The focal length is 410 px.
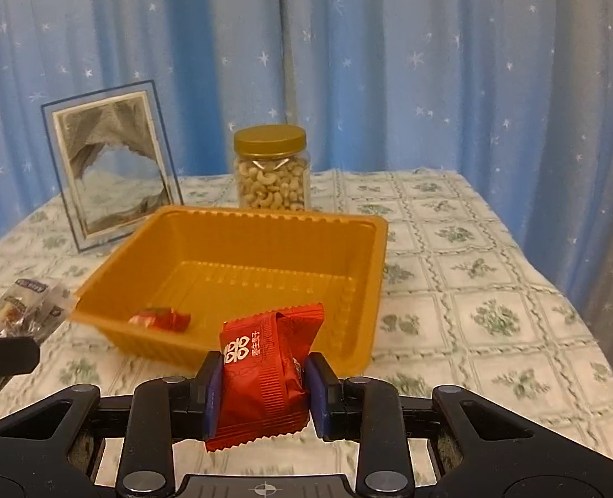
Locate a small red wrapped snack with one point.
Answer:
(161, 319)

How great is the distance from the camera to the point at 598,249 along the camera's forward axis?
3.153ft

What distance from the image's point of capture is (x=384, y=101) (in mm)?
774

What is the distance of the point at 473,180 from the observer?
0.867m

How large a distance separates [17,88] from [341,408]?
102.5 centimetres

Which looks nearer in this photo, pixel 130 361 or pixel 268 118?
pixel 130 361

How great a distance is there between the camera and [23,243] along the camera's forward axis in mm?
572

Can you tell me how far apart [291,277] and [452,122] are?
498 millimetres

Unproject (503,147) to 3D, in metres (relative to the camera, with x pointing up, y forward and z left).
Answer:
(0.226, 0.832, -0.444)

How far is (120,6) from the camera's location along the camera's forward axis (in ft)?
2.195

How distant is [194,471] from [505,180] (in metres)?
0.874

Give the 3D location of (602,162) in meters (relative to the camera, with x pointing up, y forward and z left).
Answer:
(0.214, 0.799, -0.725)

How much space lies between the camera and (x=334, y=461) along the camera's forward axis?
268 mm

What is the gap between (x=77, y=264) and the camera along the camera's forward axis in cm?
50.7

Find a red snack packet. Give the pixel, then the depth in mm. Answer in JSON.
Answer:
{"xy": [266, 367], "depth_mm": 125}

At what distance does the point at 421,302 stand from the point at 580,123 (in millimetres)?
627

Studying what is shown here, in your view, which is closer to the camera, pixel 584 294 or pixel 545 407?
pixel 545 407

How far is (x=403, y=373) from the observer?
1.119 ft
